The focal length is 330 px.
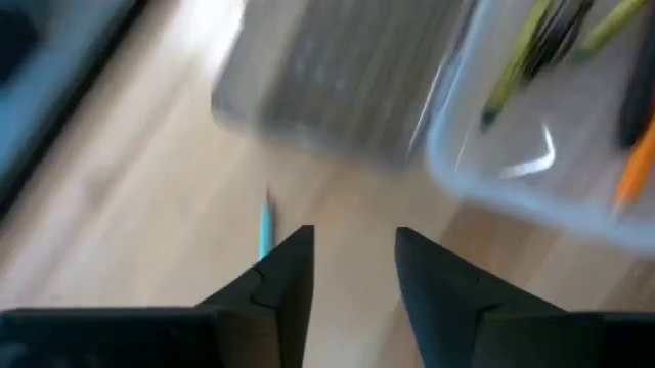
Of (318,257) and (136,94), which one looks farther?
(136,94)

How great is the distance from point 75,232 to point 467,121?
30.3cm

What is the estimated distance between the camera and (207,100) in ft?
0.82

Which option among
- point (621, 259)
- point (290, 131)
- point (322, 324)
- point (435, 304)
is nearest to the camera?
point (435, 304)

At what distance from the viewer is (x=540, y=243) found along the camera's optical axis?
15.0 cm

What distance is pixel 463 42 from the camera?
182 mm

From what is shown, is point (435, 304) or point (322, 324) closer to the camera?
point (435, 304)

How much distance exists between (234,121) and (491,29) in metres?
0.17

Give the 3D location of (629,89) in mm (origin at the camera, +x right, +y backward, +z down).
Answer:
(134, -147, -44)

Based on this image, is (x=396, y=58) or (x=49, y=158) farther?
(x=49, y=158)

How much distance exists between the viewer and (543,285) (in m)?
0.15

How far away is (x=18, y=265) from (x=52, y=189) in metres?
0.07

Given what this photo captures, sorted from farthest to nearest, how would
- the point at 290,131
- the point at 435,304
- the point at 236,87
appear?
the point at 236,87 > the point at 290,131 > the point at 435,304

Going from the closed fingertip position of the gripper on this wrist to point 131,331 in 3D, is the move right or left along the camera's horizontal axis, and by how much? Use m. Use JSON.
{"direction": "left", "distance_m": 0.031}

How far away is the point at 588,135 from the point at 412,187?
8.4cm

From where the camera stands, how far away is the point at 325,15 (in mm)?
221

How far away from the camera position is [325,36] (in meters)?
0.22

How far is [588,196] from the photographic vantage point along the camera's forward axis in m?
0.15

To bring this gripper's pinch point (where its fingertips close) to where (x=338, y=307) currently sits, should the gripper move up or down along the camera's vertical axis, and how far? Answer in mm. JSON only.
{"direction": "down", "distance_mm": 45}

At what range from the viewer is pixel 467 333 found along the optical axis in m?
0.06

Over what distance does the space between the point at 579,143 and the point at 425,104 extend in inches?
2.95

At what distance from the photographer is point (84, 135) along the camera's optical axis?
0.29m

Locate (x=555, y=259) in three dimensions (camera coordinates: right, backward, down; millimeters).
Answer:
(100, -147, 32)

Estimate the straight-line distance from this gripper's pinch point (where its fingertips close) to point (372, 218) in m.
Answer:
0.07

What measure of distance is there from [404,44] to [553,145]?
0.10 metres

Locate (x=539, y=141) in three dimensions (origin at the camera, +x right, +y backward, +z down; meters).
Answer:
(0.102, -0.160, -0.022)

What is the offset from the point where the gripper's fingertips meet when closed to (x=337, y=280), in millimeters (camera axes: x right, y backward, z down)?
(-6, -71, 32)
